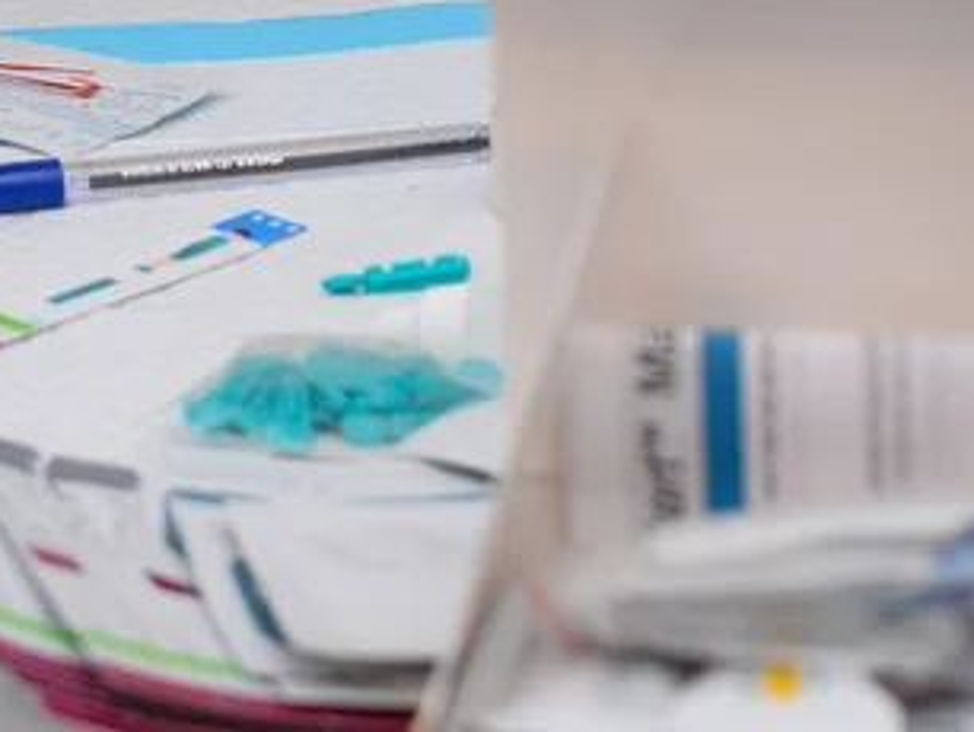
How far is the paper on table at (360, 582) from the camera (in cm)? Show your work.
Opposite edges: (227, 525), (489, 523)
Actual span ~ 4.4 cm
Span in the image = sqrt((489 - 227)**2 + (525 - 523)**2) = 262 px
Focal length ~ 4610 px
Distance = focal length * actual span / span in the image = 4610 * 4.4 / 262 = 77.4 cm
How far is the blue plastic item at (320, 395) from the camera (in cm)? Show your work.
Opposite edges: (184, 401), (500, 385)
Actual span ~ 5.9 cm
Span in the image = sqrt((500 - 184)**2 + (401 - 385)**2) = 316 px
Distance = focal length * actual span / span in the image = 4610 * 5.9 / 316 = 86.1 cm
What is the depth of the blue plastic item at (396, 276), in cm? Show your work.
Opposite edges: (323, 289), (471, 266)
Actual span ~ 3.0 cm
Span in the image = sqrt((471 - 323)**2 + (289 - 266)**2) = 150 px
Distance = focal length * actual span / span in the image = 4610 * 3.0 / 150 = 92.2 cm
